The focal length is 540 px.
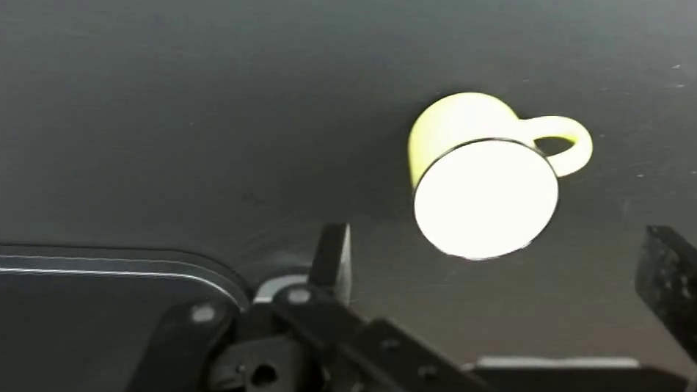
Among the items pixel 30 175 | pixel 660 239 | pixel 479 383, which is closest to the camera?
pixel 479 383

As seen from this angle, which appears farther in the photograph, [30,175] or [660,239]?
[30,175]

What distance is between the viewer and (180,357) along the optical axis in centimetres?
9.8

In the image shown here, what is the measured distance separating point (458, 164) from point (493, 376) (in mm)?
237

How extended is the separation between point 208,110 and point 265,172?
0.210 ft

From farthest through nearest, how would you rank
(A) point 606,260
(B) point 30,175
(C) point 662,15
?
(A) point 606,260
(B) point 30,175
(C) point 662,15

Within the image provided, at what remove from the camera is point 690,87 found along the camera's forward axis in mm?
384

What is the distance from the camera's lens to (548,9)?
13.98 inches

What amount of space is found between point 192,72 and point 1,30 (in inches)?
4.72

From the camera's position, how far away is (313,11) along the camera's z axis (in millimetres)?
359

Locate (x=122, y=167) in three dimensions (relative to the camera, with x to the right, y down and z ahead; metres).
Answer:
(-0.171, -0.023, 0.429)

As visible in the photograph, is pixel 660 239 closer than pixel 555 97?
Yes

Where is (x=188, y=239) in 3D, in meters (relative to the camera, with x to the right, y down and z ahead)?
(-0.133, 0.037, 0.469)

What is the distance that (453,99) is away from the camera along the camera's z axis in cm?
38.4

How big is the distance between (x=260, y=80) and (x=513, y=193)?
0.19 meters

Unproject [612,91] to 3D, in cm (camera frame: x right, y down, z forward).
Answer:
(19.8, -7.9, 38.7)

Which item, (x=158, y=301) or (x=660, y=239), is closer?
(x=660, y=239)

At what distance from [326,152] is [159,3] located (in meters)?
0.15

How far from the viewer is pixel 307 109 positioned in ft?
1.31

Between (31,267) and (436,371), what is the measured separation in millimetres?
472

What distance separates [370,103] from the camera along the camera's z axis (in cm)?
39.6

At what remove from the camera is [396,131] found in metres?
0.41

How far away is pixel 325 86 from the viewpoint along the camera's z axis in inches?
15.32
